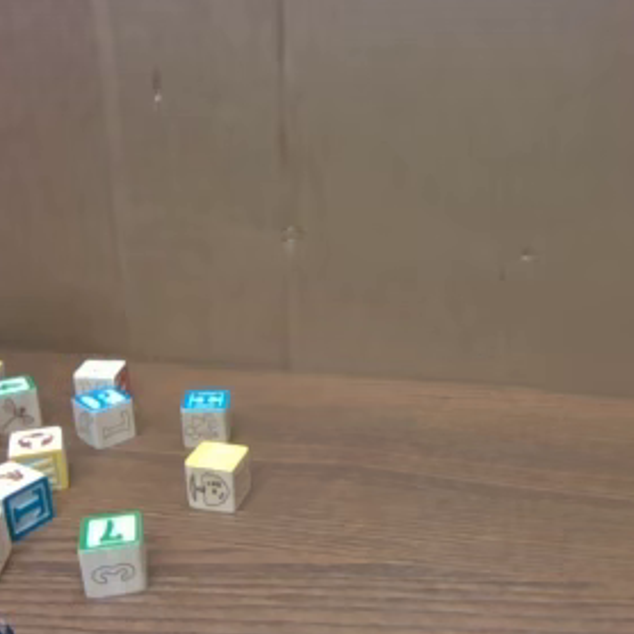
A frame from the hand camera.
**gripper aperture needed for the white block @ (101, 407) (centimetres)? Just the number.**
4.0

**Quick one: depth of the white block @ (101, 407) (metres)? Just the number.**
0.502

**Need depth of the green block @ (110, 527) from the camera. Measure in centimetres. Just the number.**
37.9

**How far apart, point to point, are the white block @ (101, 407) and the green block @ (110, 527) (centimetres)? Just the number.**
14.8

